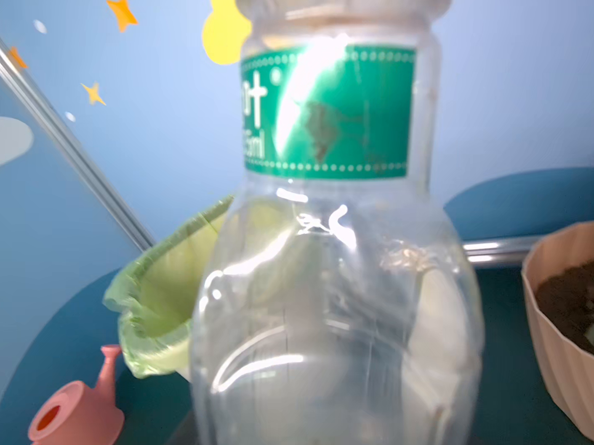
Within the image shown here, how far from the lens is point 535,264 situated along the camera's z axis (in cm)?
33.6

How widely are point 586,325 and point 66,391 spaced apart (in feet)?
2.76

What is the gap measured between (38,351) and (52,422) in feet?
0.55

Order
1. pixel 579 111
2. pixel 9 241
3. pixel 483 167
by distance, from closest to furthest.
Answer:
pixel 579 111, pixel 483 167, pixel 9 241

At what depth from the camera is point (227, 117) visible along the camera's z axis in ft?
1.75

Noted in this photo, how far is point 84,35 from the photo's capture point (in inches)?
20.82

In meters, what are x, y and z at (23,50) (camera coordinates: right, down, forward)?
(-0.560, -0.331, 0.596)

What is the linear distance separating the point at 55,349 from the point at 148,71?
0.60 m

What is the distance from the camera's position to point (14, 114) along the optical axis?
641 mm

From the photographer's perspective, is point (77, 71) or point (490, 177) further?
point (77, 71)

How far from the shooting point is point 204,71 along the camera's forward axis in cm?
49.4

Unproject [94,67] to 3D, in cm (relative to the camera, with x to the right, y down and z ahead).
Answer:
(-39.5, -28.5, 56.4)

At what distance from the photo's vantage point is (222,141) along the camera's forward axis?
1.872 ft

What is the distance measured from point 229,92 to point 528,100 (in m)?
0.46

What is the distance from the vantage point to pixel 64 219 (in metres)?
0.70

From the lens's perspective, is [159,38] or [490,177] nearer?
[490,177]

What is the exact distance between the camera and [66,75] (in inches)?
23.59

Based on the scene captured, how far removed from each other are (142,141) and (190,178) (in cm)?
12.4

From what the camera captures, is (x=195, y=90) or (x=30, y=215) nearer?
(x=195, y=90)

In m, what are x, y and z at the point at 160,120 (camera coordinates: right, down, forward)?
(-0.279, -0.197, 0.590)

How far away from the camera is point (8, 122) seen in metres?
0.63

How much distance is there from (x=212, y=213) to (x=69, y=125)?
47.4 cm

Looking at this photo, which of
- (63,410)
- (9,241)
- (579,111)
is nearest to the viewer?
(579,111)
